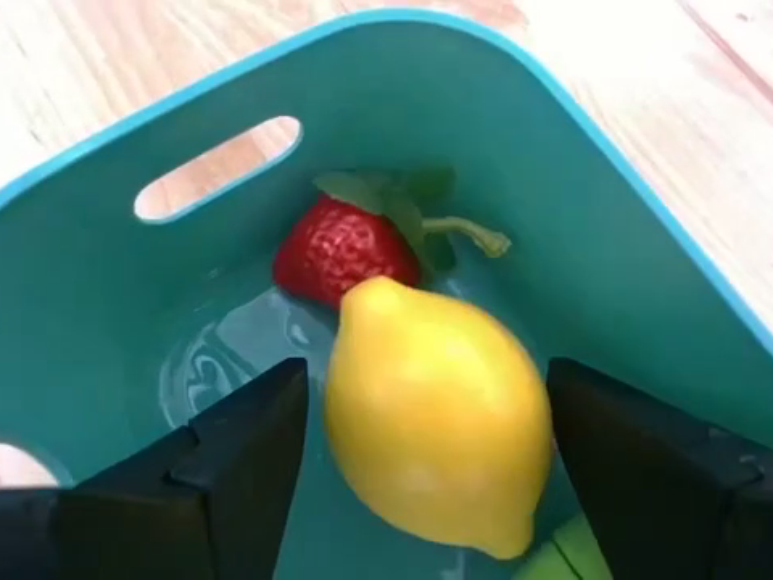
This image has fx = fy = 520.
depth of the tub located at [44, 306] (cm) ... 8.9
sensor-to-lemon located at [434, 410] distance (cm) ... 9.2
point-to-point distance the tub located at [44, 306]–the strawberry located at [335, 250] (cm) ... 5.7
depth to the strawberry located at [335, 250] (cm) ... 11.9
